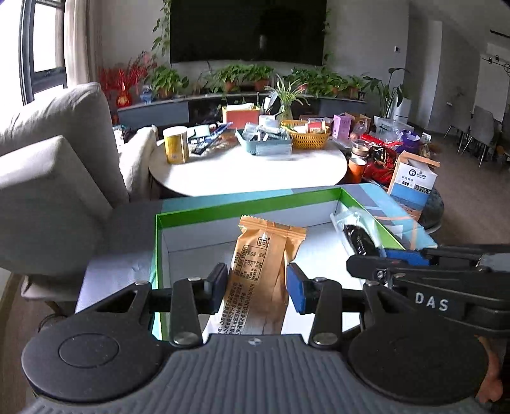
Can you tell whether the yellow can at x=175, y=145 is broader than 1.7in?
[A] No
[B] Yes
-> [B] Yes
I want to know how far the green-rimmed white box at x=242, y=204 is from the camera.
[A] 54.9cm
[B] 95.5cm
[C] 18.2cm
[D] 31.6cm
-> [D] 31.6cm
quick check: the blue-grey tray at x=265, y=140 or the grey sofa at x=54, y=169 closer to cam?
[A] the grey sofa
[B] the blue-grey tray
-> [A] the grey sofa
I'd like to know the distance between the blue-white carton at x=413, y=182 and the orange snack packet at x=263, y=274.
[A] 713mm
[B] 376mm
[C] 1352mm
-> [A] 713mm
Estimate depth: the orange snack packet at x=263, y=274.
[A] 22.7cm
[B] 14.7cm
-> [B] 14.7cm
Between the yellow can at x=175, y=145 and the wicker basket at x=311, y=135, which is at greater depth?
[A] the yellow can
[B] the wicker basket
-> [B] the wicker basket
